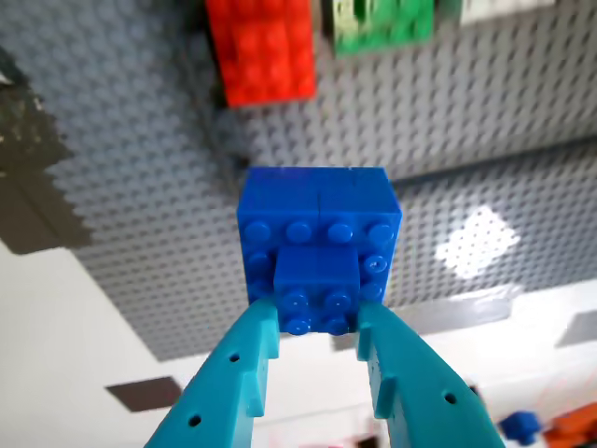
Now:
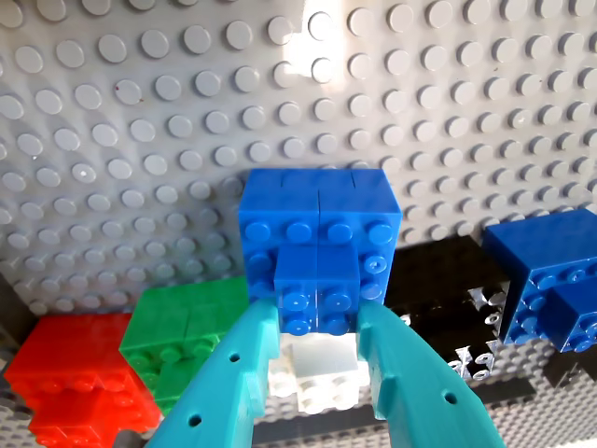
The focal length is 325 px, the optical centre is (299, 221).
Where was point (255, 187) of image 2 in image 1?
on the gripper
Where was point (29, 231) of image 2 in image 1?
out of view
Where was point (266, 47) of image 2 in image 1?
out of view
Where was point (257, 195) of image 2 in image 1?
on the gripper
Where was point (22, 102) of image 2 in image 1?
out of view
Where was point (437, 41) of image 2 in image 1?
out of view
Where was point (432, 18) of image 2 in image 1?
out of view
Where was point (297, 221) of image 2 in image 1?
moved
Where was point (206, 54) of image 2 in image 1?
out of view
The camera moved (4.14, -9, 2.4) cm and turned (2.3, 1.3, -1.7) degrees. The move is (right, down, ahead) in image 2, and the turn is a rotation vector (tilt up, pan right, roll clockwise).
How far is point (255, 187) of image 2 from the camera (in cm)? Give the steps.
In image 1: it moves with the camera, so can't triangulate
Depth ≈ 6.6 cm
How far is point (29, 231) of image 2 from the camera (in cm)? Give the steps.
In image 1: out of view, so can't triangulate
Depth ≈ 7.9 cm
